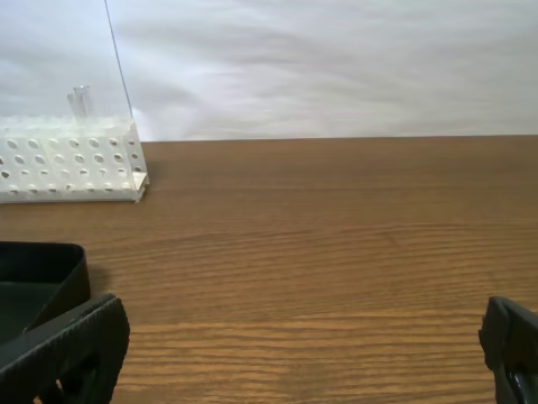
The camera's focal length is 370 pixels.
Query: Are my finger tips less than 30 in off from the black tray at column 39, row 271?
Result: Yes.
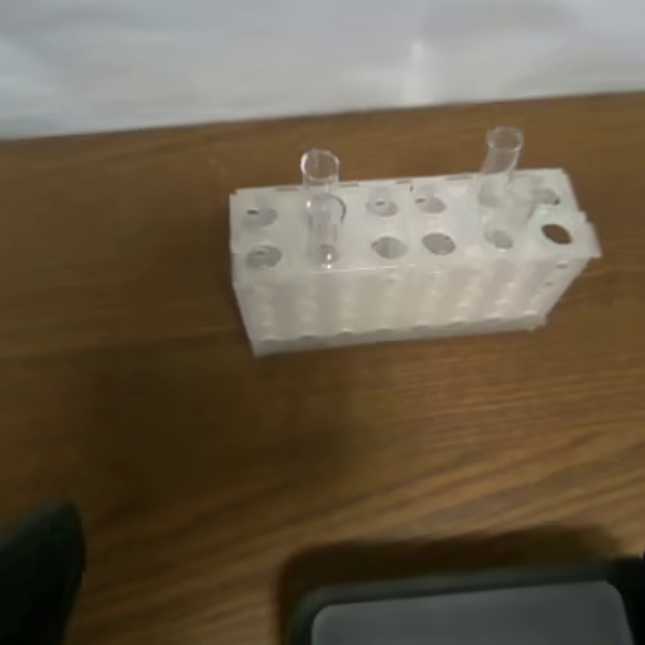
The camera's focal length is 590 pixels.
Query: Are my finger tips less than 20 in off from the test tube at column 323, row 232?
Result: Yes.
